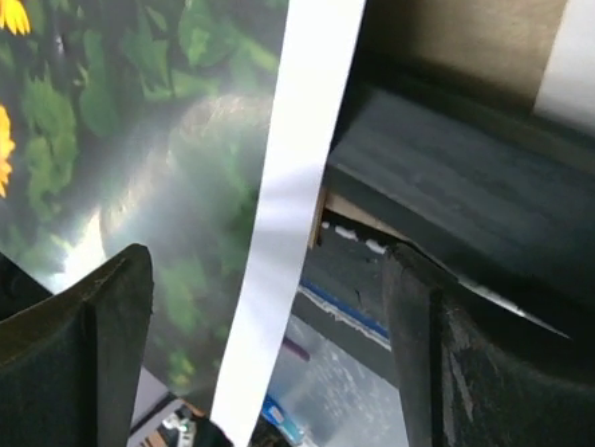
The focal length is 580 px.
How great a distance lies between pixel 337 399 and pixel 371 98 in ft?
1.199

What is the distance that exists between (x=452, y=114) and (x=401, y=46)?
0.071ft

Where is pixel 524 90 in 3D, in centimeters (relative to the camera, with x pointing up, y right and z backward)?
(2.3, 4.0, -10.3)

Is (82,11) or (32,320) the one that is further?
(82,11)

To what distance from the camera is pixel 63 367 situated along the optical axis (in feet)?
0.283

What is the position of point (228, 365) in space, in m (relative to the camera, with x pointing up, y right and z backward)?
(-0.043, -0.021, -0.177)

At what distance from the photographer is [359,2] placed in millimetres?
107

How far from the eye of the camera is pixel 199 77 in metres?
0.144

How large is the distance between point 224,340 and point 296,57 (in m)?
0.089

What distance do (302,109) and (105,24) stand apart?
69mm

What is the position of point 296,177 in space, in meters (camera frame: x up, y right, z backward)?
(0.011, 0.000, -0.137)

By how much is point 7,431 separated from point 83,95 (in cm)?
12.9

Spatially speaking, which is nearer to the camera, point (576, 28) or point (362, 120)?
point (576, 28)

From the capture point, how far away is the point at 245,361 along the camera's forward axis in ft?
0.563

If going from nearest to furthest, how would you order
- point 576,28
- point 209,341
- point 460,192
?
1. point 576,28
2. point 460,192
3. point 209,341

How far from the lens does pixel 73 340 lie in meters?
0.090

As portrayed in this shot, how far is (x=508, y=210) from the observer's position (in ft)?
0.351

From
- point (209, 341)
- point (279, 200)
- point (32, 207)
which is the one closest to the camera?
point (279, 200)

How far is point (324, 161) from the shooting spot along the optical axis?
0.426 ft

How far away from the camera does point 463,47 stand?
0.107m

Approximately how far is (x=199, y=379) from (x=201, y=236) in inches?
2.00

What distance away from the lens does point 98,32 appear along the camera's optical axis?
0.160 m

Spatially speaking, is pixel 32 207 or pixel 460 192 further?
pixel 32 207
